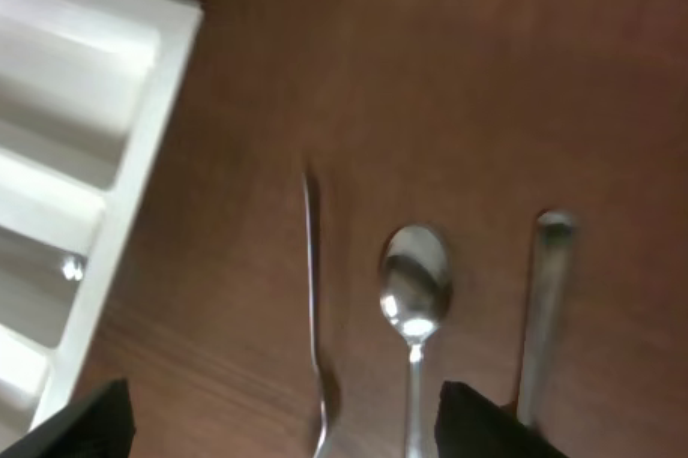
Suppose the spoon at (415, 266) is pushed on its right side, camera view. Does it slide toward the utensil at (556, 221)?
no
To stop the utensil at (556, 221) from being pushed sideways into the spoon at (415, 266), which side of the utensil at (556, 221) should a stopper go on, left or right, as the camera sees it?
left
